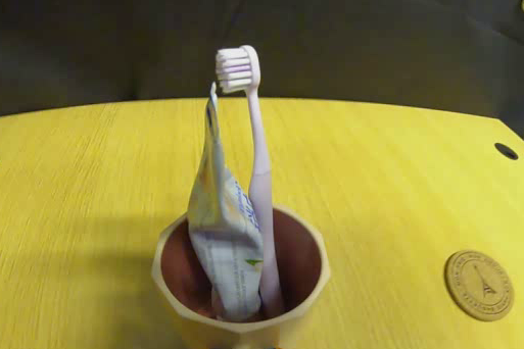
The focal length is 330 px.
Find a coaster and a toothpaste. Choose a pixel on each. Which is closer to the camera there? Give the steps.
Coaster: pixel (480, 289), depth ≈ 25.2 cm
Toothpaste: pixel (222, 217), depth ≈ 12.2 cm
Compare the depths: 12.2 < 25.2
Closer to the camera: toothpaste
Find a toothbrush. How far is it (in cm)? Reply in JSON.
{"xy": [235, 59], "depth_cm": 12.3}
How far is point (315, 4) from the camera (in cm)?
31.0
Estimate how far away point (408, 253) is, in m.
0.28
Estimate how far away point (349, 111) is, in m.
0.46
